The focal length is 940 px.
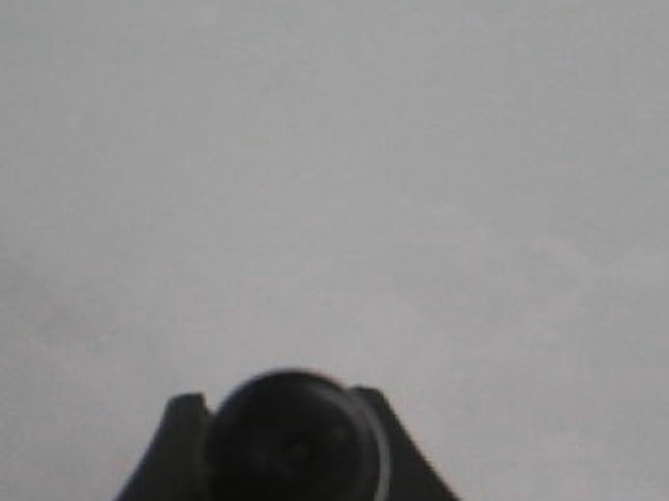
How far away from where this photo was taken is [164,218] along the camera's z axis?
0.24 m

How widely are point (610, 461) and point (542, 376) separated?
2.1 cm

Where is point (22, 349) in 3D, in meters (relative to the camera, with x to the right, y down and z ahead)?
(-0.086, 0.027, 0.257)

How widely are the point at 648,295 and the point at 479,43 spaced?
0.06m

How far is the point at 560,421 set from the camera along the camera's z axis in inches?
7.89

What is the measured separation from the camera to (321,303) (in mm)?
221

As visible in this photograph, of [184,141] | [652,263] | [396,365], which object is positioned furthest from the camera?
[184,141]

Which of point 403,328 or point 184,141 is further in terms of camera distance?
point 184,141

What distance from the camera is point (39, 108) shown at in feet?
0.83

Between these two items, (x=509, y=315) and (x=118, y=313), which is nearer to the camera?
(x=509, y=315)

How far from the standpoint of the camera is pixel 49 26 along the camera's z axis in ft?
0.82

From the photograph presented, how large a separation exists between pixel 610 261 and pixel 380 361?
5.5 centimetres

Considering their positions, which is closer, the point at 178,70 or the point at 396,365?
the point at 396,365

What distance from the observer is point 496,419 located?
0.675ft

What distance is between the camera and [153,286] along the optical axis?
239mm

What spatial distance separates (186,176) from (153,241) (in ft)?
0.06

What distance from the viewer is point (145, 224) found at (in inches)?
9.42

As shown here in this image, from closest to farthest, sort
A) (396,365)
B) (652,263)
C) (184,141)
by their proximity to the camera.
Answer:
1. (652,263)
2. (396,365)
3. (184,141)

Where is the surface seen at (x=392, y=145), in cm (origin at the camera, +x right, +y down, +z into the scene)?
(1.3, -2.4, 21.2)

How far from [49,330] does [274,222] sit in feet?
0.24

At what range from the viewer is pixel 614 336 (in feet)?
0.64

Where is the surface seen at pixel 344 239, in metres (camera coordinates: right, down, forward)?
(0.002, -0.002, 0.217)
